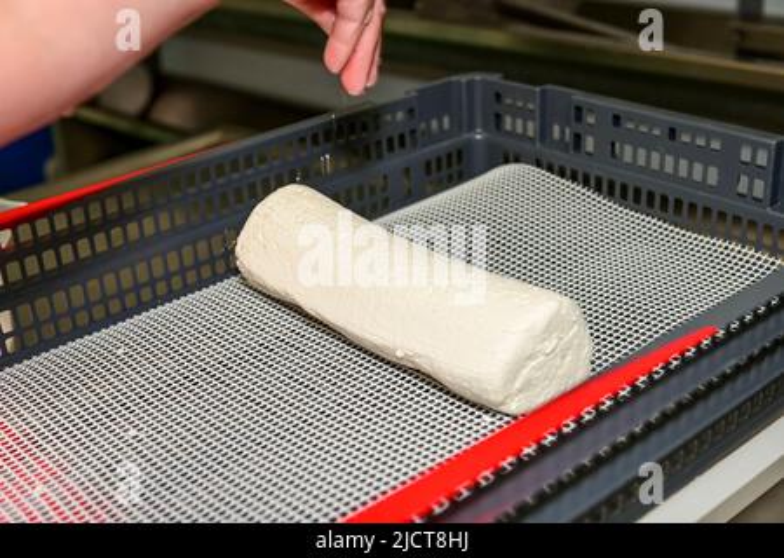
The white cheese log at (420, 314) is roughly 0.077 m across.
The white cheese log at (420, 314) lies at roughly 0.974 m from the camera.
